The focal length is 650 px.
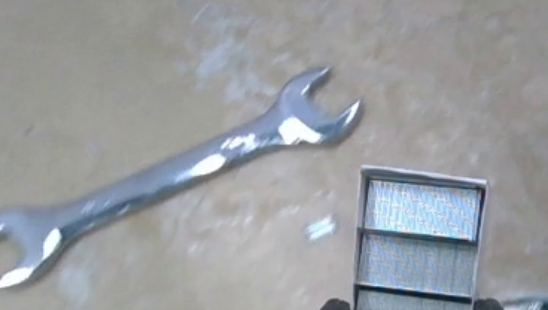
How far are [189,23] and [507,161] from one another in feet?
0.52

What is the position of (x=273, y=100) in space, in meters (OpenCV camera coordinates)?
(0.001, -0.024, 0.305)

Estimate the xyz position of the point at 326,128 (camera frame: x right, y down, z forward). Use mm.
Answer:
(24, -11, 291)

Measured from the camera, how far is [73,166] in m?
0.31

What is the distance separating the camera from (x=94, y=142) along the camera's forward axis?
0.31 metres

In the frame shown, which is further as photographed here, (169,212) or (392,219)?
(169,212)

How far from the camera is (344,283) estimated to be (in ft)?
0.89

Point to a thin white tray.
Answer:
(420, 175)

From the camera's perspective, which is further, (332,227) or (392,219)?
(332,227)

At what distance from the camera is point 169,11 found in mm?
329

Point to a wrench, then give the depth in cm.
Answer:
[167,182], 29.6 cm

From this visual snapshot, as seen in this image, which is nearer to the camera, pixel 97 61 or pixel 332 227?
pixel 332 227

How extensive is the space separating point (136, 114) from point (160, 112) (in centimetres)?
1.0

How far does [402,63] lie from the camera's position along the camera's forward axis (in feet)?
0.99

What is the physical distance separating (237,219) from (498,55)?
14.0cm

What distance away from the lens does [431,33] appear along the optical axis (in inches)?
11.98

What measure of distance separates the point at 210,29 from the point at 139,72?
0.124ft

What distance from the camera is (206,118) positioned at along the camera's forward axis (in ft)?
1.01

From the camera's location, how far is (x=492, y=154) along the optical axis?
0.28m
